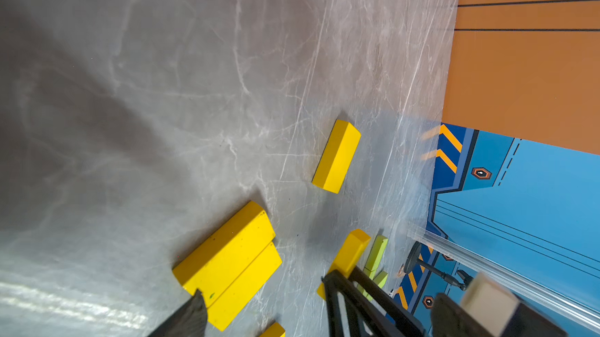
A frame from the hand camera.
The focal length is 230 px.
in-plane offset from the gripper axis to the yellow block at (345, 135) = right 0.9 inches and up 1.0 inches
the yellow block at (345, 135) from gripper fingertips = 5.5 inches
